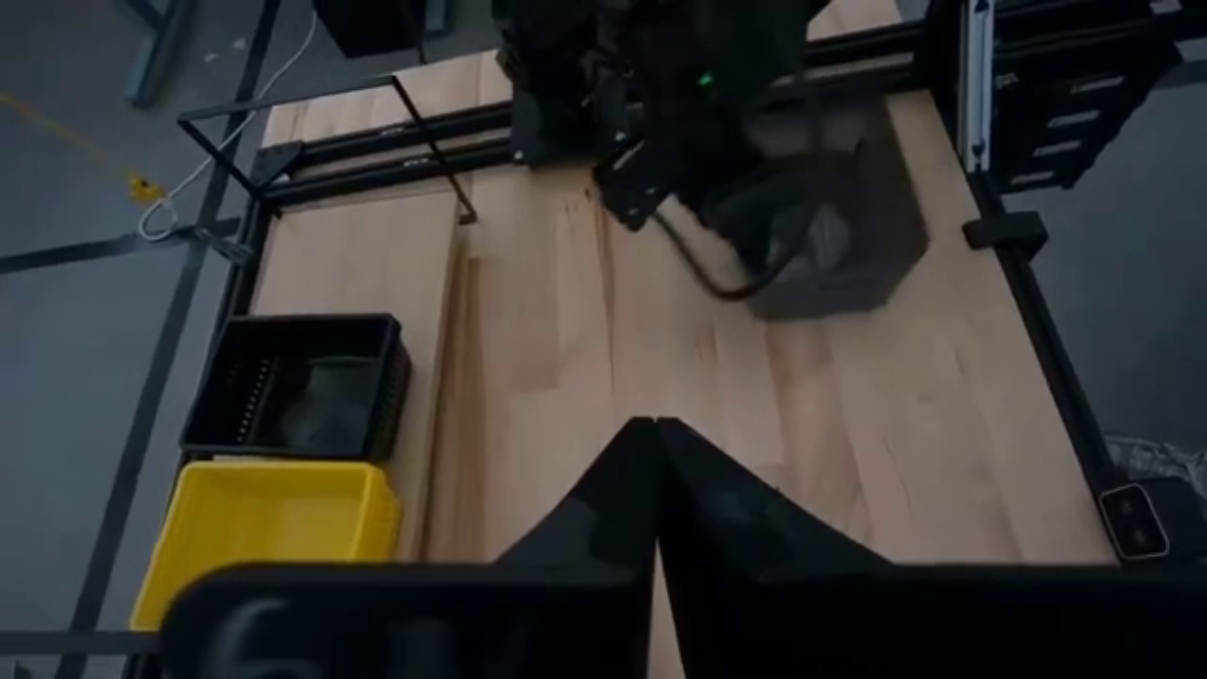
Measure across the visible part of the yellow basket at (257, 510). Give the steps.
Real size ≈ 16.3 cm
Opposite edges: (156, 552), (385, 483)
Size in pixels = sqrt((385 - 156)^2 + (552 - 483)^2) = 239 px
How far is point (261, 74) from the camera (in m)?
2.280
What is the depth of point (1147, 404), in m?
1.220
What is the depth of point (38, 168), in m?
2.261
